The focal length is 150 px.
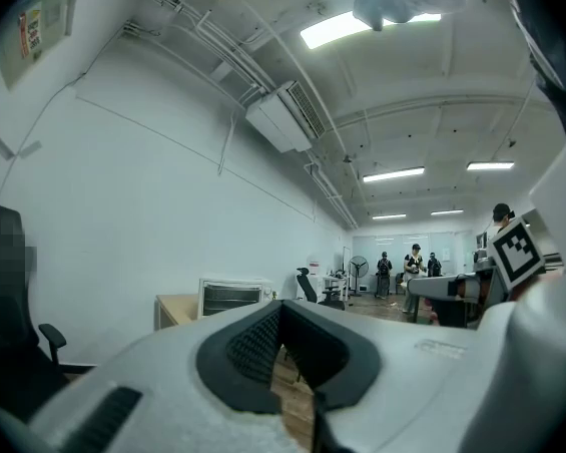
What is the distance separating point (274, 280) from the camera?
7.539ft

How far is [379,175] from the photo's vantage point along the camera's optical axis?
2.59 metres

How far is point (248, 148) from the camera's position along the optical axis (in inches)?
77.82

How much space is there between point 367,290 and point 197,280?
5905mm

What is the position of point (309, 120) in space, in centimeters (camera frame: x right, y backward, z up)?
(33.7, -169.1, 134.0)

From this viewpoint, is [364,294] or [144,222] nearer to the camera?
[144,222]

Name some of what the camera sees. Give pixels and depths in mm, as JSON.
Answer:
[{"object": "toaster oven", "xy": [231, 298], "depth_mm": 773}]

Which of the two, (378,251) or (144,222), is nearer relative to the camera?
(144,222)

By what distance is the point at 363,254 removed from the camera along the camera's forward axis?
5626 millimetres

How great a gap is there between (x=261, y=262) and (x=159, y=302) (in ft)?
4.46

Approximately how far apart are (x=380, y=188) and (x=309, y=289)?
433.7 centimetres

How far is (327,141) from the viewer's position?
2.94 m

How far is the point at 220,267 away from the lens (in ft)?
5.03

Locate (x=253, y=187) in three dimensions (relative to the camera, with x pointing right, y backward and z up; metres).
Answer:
(-0.397, -2.028, 0.534)

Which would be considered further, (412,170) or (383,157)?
(383,157)

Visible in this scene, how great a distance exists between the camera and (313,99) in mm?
1864

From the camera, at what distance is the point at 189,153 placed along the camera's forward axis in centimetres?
128.3

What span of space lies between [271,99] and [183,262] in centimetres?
193.7
